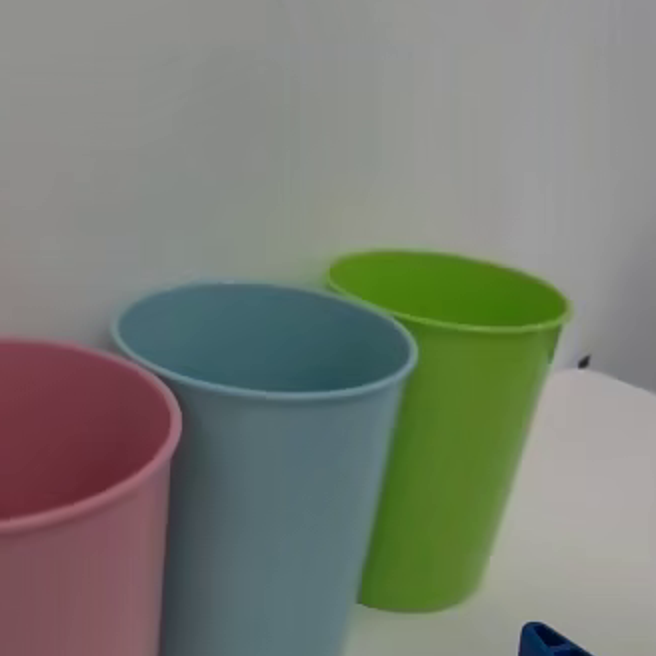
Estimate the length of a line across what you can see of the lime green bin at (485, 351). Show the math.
Physical size: about 24.7 cm
Edges: (445, 255), (478, 582)
Apparent size = sqrt((478 - 445)^2 + (582 - 255)^2) = 329 px
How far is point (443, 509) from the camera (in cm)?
52.7
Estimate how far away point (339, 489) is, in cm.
40.5
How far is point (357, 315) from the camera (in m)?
0.475
